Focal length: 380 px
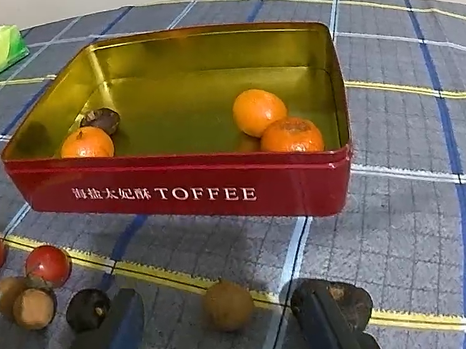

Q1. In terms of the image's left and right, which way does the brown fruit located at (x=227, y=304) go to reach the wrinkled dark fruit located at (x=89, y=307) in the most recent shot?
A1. left

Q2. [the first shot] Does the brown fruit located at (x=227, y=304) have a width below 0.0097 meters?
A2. No.

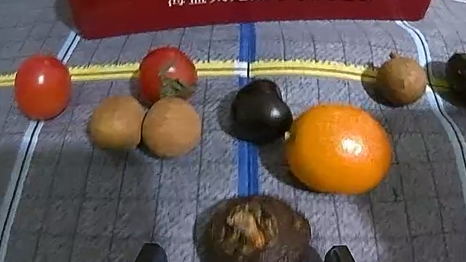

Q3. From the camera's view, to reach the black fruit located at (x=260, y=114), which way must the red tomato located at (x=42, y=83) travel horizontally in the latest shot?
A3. right

